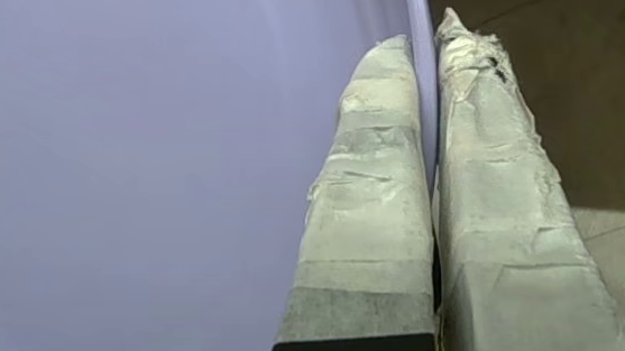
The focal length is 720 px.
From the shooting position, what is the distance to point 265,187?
16.2 centimetres

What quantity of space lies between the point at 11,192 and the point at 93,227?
27 millimetres

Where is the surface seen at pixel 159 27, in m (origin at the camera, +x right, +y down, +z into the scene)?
(-0.036, -0.035, 0.171)

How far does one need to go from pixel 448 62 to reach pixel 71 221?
0.368ft

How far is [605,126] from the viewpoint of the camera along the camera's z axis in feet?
3.14

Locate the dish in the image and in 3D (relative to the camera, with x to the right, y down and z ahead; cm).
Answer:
(62, 100), at (-6.3, -1.9, 18.6)

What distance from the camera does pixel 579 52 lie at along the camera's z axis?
0.96m

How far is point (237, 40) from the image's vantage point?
16.2 cm

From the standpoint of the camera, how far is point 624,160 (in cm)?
95.2

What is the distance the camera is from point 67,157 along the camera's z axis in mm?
186

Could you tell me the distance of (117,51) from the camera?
17.7 cm

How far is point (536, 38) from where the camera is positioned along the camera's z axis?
3.198ft

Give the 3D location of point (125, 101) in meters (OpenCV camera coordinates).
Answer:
(-0.045, -0.018, 0.178)
